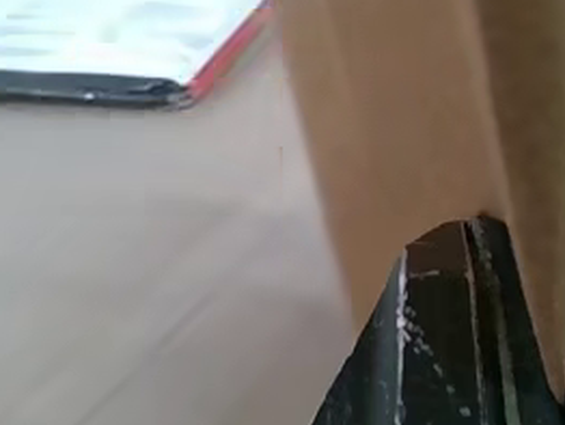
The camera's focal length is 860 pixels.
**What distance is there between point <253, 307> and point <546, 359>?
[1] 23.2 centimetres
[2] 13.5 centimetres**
1

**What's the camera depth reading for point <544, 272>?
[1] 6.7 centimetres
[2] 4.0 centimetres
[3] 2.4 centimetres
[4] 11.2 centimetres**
1

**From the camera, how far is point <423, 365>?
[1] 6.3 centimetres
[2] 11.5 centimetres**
1

